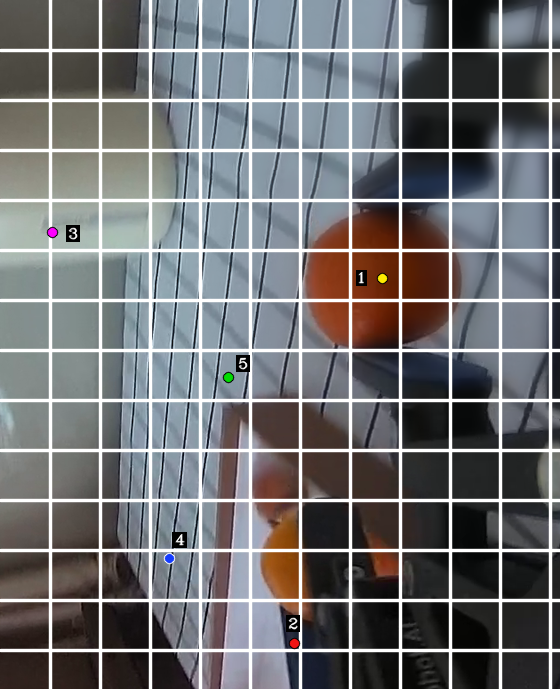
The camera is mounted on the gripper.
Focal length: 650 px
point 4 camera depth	65 centimetres.
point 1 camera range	13 centimetres.
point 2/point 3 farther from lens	Point 3.
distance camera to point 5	47 centimetres.
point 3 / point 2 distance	36 centimetres.
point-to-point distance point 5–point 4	28 centimetres.
